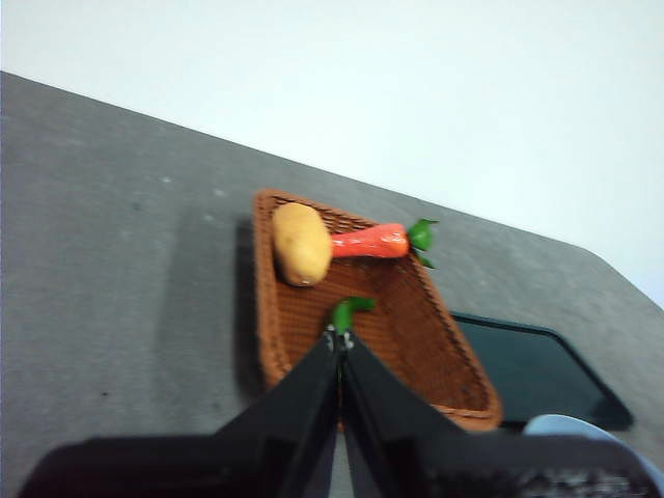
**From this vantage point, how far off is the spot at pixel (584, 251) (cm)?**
113.7 centimetres

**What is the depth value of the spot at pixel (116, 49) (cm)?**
63.0 centimetres

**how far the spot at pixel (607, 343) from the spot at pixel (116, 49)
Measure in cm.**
82.4 centimetres

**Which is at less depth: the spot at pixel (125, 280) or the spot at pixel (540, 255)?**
the spot at pixel (125, 280)

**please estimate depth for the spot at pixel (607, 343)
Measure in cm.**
72.7 centimetres

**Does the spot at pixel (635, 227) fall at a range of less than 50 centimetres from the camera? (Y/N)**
N

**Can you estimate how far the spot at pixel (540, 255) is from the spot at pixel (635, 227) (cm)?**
39.5 centimetres

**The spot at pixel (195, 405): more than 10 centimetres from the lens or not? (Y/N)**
Y

